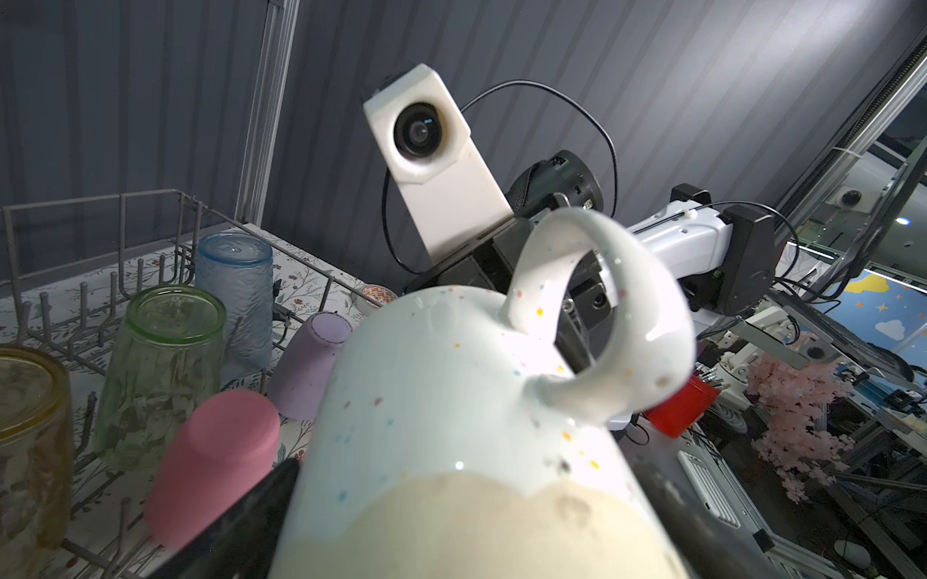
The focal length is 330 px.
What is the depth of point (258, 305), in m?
0.356
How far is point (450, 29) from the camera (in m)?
0.588
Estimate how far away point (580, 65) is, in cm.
58.4
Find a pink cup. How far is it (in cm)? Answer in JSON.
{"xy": [220, 455], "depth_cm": 22.3}
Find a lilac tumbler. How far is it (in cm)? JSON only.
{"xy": [307, 360], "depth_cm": 34.7}
